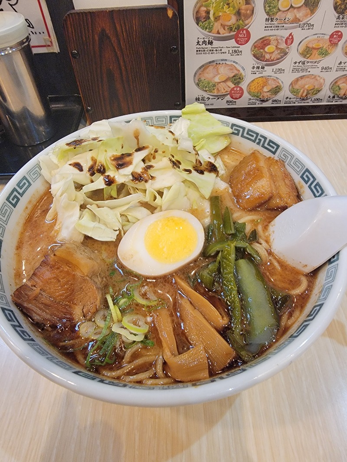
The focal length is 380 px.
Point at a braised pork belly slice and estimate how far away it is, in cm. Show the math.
Position in the image: (62, 287)
Endpoints: (27, 314), (98, 258)
Size in pixels = √((98 - 27)² + (314 - 258)²) = 90 px
Actual size ≈ 5.0 cm
Depth = focal length × actual size / size in pixels = 380 × 5.0 / 90 = 21.1 cm
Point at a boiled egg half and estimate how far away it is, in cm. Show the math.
Position in the image: (161, 243)
Endpoints: (119, 258), (202, 228)
Size in pixels = √((202 - 119)² + (258 - 228)²) = 88 px
Actual size ≈ 5.6 cm
Depth = focal length × actual size / size in pixels = 380 × 5.6 / 88 = 24.2 cm
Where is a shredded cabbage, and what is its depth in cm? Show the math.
Position in the image: (132, 174)
Endpoints: (53, 198), (229, 141)
Size in pixels = √((229 - 53)² + (198 - 141)²) = 185 px
Actual size ≈ 12.5 cm
Depth = focal length × actual size / size in pixels = 380 × 12.5 / 185 = 25.7 cm
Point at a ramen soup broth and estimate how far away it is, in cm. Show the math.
Position in the image: (155, 287)
Endpoints: (16, 285), (314, 297)
Size in pixels = √((314 - 16)² + (297 - 285)²) = 298 px
Actual size ≈ 17.5 cm
Depth = focal length × actual size / size in pixels = 380 × 17.5 / 298 = 22.3 cm
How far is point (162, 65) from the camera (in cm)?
31.3
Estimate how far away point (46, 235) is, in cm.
24.6
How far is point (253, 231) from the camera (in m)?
0.241
